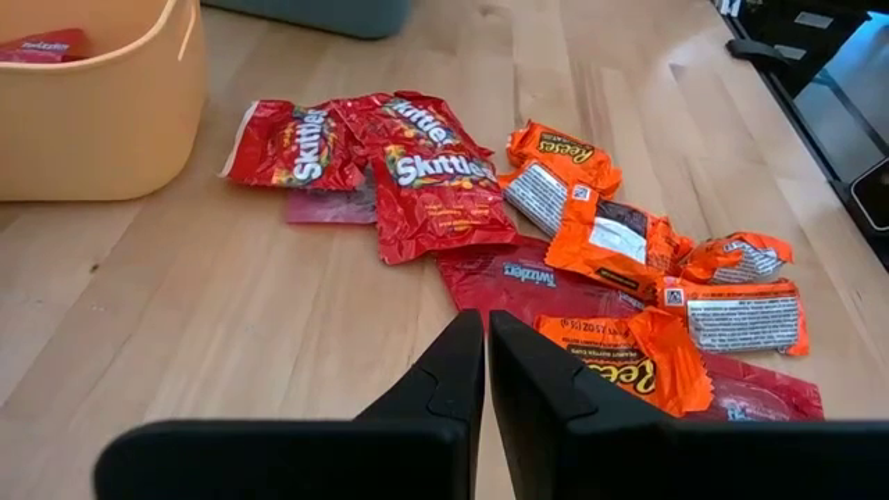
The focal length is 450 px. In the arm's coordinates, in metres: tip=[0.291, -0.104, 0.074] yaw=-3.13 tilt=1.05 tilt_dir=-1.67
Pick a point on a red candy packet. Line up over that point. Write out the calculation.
Red candy packet: at (497, 277)
Spot straight below the gripper: (437, 440)
Error right in the image ≈ 0.027 m
Error up in the image ≈ 0.075 m
Image right, in the arm's axes = (cos(yaw), sin(yaw)) = (cos(-3.13), sin(-3.13)) = (-1.000, -0.012)
Image up, in the arm's axes = (-sin(yaw), cos(yaw)) = (0.012, -1.000)
Move = error right × image right + error up × image up = 0.027 × (-1.000, -0.012) + 0.075 × (0.012, -1.000) = (-0.026, -0.075) m
Target = tip + move = (0.291, -0.104) + (-0.026, -0.075) = (0.265, -0.179) m
Length of the move = √((-0.026)² + (-0.075)²) = 0.079 m
Lined up already (within 0.02 m)? 0.079 ≥ 0.02, so no
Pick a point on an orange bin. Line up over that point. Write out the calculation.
Orange bin: at (100, 113)
Spot straight below the gripper: (437, 440)
Error right in the image ≈ -0.141 m
Error up in the image ≈ 0.096 m
Image right, in the arm's axes = (cos(yaw), sin(yaw)) = (cos(-3.13), sin(-3.13)) = (-1.000, -0.012)
Image up, in the arm's axes = (-sin(yaw), cos(yaw)) = (0.012, -1.000)
Move = error right × image right + error up × image up = -0.141 × (-1.000, -0.012) + 0.096 × (0.012, -1.000) = (0.142, -0.094) m
Target = tip + move = (0.291, -0.104) + (0.142, -0.094) = (0.433, -0.198) m
Length of the move = √(0.142² + (-0.094)²) = 0.170 m
Lined up already (within 0.02 m)? 0.170 ≥ 0.02, so no
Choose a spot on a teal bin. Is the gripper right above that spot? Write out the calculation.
Teal bin: at (375, 27)
Spot straight below the gripper: (437, 440)
Error right in the image ≈ -0.054 m
Error up in the image ≈ 0.286 m
Image right, in the arm's axes = (cos(yaw), sin(yaw)) = (cos(-3.13), sin(-3.13)) = (-1.000, -0.012)
Image up, in the arm's axes = (-sin(yaw), cos(yaw)) = (0.012, -1.000)
Move = error right × image right + error up × image up = -0.054 × (-1.000, -0.012) + 0.286 × (0.012, -1.000) = (0.057, -0.285) m
Target = tip + move = (0.291, -0.104) + (0.057, -0.285) = (0.348, -0.389) m
Length of the move = √(0.057² + (-0.285)²) = 0.291 m
Lined up (within 0.02 m)? 0.291 ≥ 0.02, so no
